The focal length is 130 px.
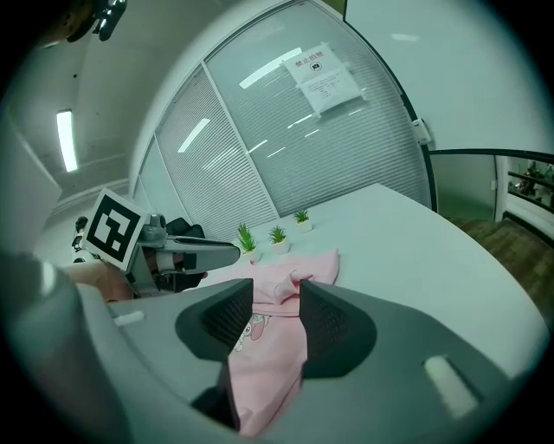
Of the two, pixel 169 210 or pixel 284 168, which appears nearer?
pixel 284 168

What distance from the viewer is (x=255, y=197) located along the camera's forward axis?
3.276 ft

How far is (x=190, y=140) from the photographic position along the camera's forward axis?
3.342 feet

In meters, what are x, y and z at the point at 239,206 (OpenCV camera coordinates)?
(-0.321, -0.092, 1.088)

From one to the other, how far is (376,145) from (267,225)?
0.859 m

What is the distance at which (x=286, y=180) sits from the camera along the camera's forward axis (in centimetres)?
87.3

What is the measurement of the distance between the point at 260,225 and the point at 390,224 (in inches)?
32.65

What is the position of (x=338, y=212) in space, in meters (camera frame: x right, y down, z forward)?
(0.259, -0.024, 0.527)

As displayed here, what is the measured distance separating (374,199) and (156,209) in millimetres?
2835

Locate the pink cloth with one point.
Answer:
(269, 365)

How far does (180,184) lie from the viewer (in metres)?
1.286

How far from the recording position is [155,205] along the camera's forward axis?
5.777ft

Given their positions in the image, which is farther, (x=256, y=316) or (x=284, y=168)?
(x=284, y=168)

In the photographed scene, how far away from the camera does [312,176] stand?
0.802 metres

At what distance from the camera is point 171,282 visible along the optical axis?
0.146m

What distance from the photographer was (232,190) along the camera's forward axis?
1.052 m

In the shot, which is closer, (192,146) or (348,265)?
(348,265)

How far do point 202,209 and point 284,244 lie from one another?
1.199 m
